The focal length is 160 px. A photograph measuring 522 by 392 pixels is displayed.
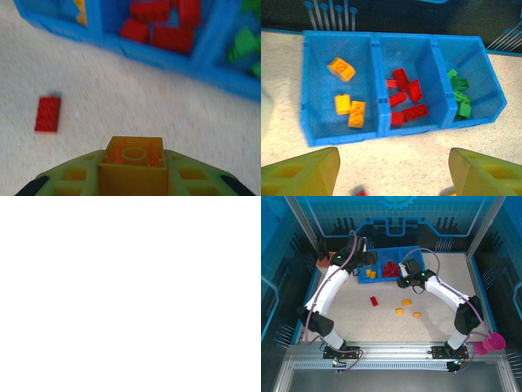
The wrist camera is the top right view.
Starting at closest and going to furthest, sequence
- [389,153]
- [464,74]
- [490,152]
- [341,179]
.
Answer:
1. [341,179]
2. [389,153]
3. [490,152]
4. [464,74]

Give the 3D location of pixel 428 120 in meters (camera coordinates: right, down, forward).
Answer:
(0.102, 0.063, 0.440)

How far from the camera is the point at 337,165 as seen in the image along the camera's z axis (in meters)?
0.090

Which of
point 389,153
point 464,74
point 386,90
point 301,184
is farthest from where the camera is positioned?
point 464,74

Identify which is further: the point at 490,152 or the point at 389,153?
the point at 490,152

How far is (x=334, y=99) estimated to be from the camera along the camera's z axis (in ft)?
1.341

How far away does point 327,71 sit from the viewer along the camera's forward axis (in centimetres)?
43.0

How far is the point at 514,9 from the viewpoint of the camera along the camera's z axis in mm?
451

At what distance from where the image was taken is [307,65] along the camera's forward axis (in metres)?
0.314

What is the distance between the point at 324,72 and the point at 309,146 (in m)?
0.204

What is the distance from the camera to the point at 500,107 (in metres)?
0.390

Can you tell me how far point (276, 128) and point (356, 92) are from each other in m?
0.201

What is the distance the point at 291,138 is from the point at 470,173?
397 mm

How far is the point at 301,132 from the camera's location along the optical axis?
368 mm

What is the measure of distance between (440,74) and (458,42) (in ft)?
0.467

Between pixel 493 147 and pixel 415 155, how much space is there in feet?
0.787

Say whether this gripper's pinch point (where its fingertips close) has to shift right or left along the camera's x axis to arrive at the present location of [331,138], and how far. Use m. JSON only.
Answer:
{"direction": "left", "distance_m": 0.126}

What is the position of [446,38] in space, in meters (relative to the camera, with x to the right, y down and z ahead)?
(0.146, -0.157, 0.420)

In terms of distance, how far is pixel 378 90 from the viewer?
325 millimetres

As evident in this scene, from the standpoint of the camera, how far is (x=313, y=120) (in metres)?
0.320

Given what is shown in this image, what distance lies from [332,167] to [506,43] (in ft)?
2.391

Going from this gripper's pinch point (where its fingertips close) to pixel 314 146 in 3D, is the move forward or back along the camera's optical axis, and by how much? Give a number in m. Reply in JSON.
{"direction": "forward", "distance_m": 0.222}

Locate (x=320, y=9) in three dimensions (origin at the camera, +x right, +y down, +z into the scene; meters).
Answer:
(-0.186, -0.232, 0.413)

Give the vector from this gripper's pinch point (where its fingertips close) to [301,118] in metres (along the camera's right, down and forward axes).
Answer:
(-0.160, 0.002, 0.183)

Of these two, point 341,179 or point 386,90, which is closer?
point 386,90

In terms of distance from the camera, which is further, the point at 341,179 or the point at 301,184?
the point at 341,179

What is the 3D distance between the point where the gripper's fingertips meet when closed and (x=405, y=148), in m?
0.328
